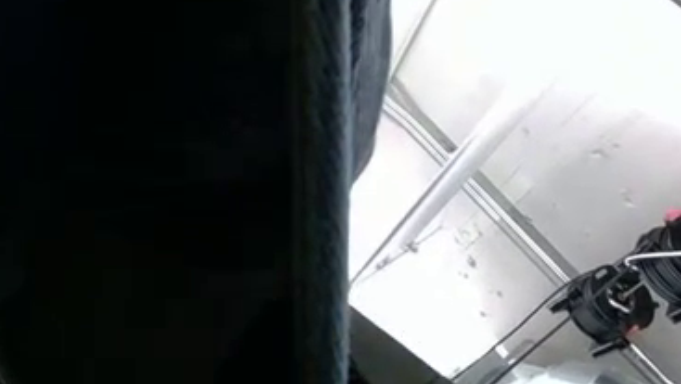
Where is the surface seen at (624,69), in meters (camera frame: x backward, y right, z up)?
(-2.143, 0.911, 0.395)

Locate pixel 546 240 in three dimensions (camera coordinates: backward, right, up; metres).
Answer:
(-2.675, 0.848, -0.209)

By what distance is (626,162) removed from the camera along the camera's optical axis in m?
2.289

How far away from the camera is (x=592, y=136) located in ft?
7.649

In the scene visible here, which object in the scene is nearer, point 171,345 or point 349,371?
point 349,371

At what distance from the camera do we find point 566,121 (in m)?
2.380

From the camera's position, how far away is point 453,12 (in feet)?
8.039

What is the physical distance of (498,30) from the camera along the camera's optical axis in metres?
2.344

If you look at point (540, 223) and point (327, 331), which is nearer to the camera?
point (327, 331)

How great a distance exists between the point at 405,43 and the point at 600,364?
148.2cm

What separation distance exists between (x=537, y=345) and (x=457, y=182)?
760mm

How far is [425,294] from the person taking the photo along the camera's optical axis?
3.054 meters

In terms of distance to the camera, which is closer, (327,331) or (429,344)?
(327,331)

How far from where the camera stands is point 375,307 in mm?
3265

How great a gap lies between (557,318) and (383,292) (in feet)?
3.394

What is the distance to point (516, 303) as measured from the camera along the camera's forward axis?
2.768 metres

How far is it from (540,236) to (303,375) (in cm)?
274.2

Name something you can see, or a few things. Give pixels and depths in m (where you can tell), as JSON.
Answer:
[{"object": "knit", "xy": [327, 104], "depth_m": 0.071}, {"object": "hat", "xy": [114, 162]}]
